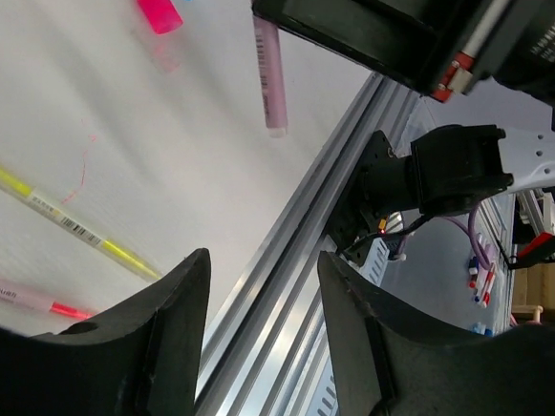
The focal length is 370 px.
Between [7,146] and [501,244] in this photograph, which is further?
[501,244]

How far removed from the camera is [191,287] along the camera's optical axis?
107 mm

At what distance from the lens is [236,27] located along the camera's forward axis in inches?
14.19

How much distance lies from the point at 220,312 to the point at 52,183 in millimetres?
149

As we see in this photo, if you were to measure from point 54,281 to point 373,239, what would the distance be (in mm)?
343

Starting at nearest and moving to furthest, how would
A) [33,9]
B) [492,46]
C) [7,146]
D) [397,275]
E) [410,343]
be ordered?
[410,343] < [492,46] < [7,146] < [33,9] < [397,275]

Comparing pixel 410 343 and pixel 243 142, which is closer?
pixel 410 343

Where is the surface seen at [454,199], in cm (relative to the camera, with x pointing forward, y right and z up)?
(37.1, 17.6, 0.8)

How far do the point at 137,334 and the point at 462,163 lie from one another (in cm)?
35.7

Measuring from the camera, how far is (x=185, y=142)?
0.963 feet

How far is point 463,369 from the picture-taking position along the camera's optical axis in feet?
0.155

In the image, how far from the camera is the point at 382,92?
0.575 m

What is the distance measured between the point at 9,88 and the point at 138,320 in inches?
8.04

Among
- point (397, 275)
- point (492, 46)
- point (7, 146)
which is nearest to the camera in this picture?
point (492, 46)

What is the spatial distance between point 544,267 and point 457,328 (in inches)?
168.65

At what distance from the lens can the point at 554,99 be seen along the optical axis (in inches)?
7.48

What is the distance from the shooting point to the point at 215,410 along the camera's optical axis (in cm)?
26.9

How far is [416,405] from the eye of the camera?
6.0 centimetres

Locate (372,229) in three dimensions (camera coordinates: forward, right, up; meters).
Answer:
(0.442, 0.112, -0.026)

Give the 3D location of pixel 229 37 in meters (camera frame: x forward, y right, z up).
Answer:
(0.351, -0.045, 0.160)

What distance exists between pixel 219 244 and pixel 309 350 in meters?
0.139

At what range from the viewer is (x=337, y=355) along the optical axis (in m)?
0.115

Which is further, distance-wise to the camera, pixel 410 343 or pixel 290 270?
pixel 290 270
